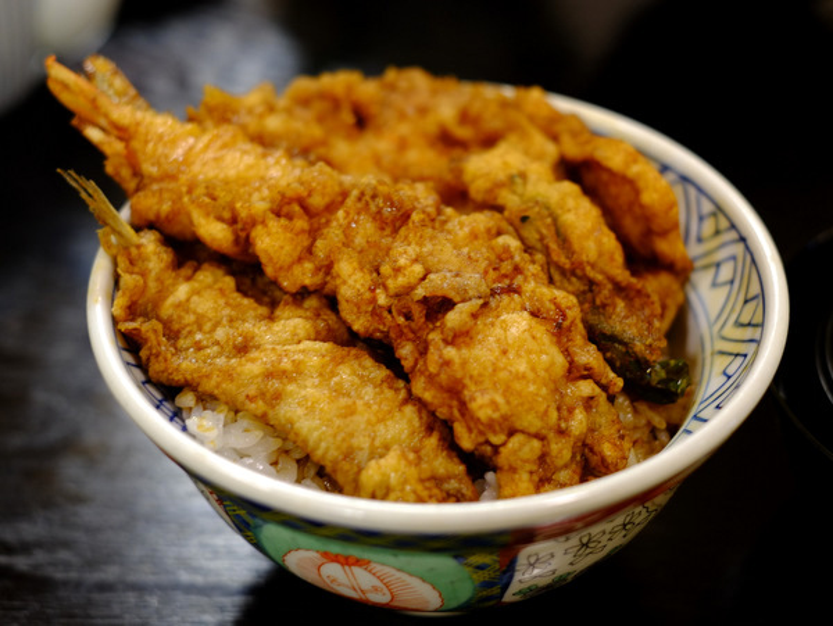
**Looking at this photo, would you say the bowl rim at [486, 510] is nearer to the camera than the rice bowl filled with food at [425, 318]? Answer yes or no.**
Yes

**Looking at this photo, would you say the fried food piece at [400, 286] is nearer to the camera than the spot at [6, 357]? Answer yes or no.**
Yes

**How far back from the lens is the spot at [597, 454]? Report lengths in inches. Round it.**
I'd estimate 8in.

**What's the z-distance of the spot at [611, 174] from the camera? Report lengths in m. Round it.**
0.24m.

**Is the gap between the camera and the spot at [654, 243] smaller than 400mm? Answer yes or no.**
Yes

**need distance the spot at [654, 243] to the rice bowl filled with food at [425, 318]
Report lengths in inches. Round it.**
Somewhere around 3in.

